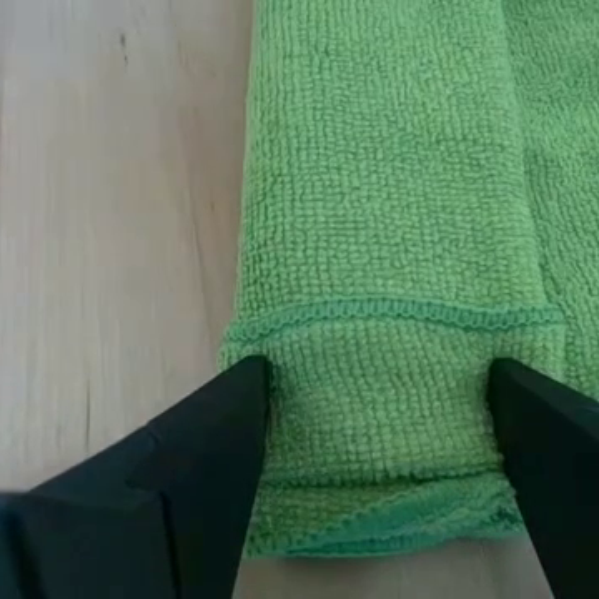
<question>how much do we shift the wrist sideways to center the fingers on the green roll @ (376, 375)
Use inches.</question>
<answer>0.1 left</answer>
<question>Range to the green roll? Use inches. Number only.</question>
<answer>4.2</answer>
